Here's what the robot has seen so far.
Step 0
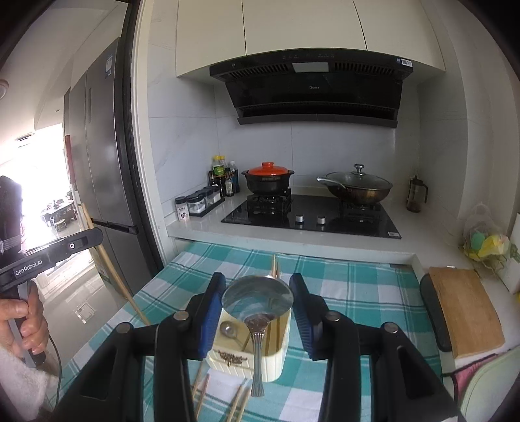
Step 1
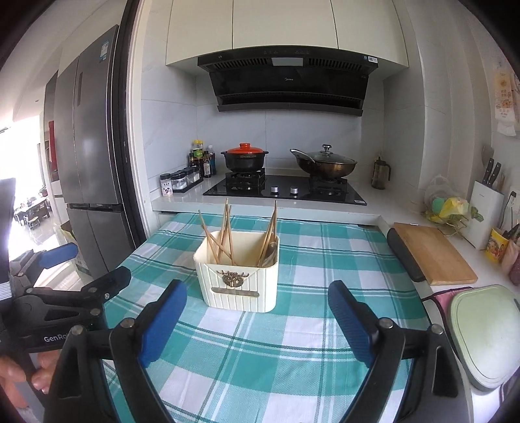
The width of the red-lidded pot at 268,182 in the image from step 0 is 20 cm.
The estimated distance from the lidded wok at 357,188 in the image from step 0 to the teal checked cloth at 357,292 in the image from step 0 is 39 cm.
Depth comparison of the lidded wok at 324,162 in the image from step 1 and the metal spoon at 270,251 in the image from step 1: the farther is the lidded wok.
